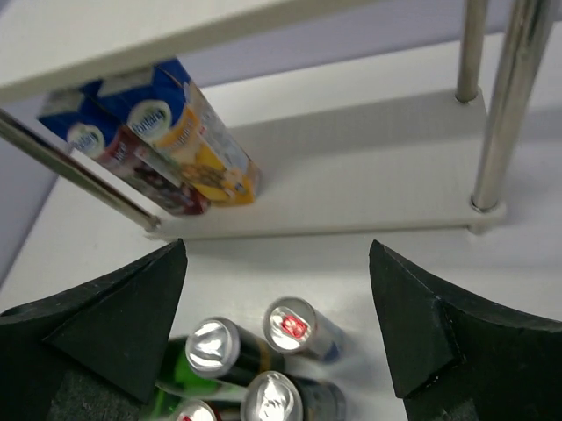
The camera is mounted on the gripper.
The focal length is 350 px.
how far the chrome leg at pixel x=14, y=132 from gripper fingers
35.6 cm in a straight line.
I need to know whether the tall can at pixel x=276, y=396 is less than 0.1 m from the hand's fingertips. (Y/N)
N
